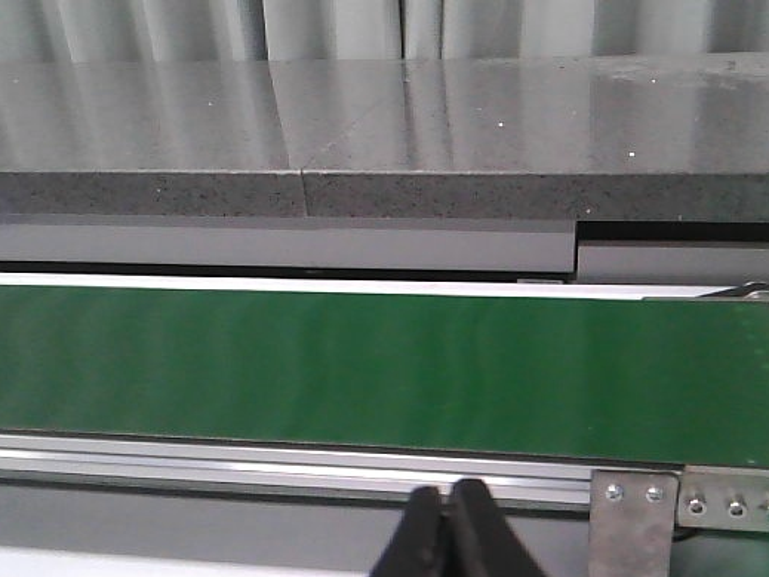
### In this picture, the metal bracket is left of the gripper or right?
a) right
b) left
a

### How much approach distance remains between the fingertips and the metal bracket?
a) 10.9 centimeters
b) 15.5 centimeters
b

